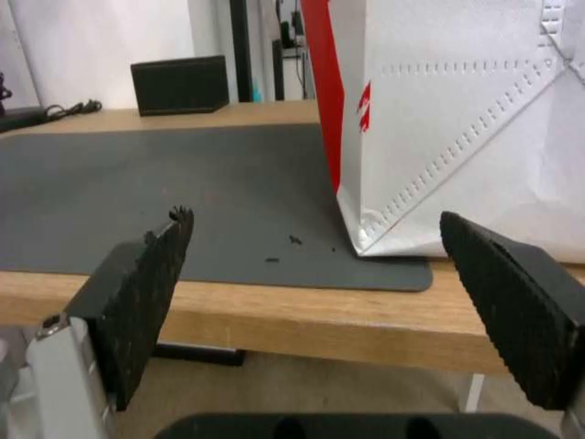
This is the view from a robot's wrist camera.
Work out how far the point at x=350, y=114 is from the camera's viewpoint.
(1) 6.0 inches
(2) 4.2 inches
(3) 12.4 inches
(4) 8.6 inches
4
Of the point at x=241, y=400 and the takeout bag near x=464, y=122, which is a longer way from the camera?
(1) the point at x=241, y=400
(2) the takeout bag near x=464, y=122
1
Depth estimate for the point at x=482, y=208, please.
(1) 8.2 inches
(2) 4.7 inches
1
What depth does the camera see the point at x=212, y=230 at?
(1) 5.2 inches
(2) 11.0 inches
2
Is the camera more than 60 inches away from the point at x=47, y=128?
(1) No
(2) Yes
1
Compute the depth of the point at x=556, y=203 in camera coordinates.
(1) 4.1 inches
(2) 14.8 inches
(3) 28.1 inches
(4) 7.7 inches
4
